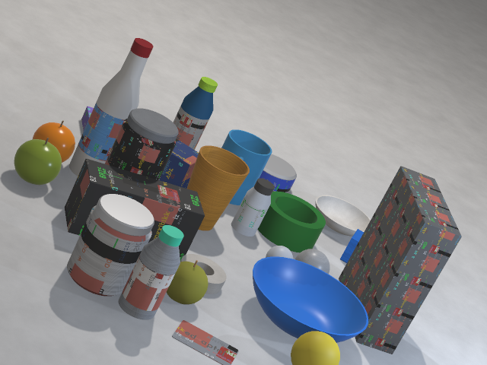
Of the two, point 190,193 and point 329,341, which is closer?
point 329,341

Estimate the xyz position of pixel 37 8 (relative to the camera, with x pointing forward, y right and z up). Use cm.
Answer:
(252.1, -40.2, 34.0)

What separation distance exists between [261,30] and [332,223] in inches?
37.50

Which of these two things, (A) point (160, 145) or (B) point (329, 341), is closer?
(B) point (329, 341)

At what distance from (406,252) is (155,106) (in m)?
0.69

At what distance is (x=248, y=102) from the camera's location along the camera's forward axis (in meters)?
2.58

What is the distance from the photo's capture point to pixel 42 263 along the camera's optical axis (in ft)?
5.62

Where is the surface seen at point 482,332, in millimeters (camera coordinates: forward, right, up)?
(2115, 391, -246)

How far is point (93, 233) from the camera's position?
1.67m

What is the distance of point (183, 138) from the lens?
216.1cm

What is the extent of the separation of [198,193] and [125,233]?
32.1 cm

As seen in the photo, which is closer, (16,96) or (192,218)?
(192,218)

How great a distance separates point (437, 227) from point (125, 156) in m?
0.46

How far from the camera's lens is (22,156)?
6.101 feet

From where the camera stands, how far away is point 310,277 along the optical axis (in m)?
1.93

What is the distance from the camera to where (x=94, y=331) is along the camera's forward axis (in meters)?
1.63

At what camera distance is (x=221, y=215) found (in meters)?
2.07
